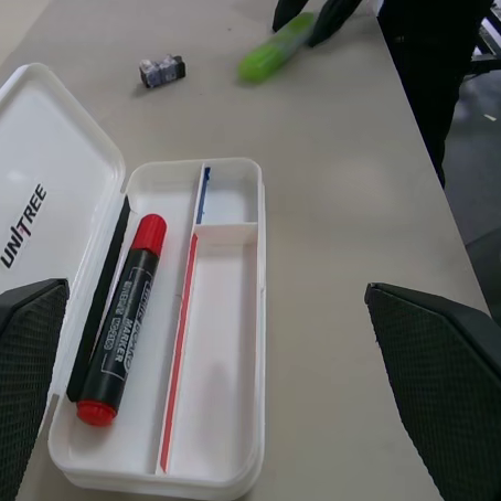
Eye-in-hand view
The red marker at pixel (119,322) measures 18 millimetres across.
